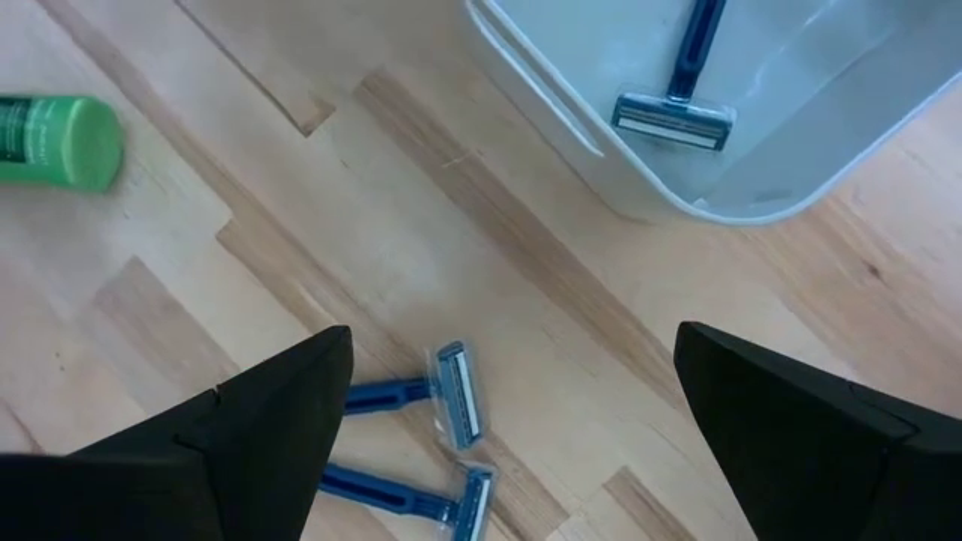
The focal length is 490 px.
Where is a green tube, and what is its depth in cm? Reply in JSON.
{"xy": [62, 136], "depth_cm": 18.4}
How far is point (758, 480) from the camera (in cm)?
8.2
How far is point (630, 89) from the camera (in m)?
0.190
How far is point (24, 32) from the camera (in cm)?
21.5
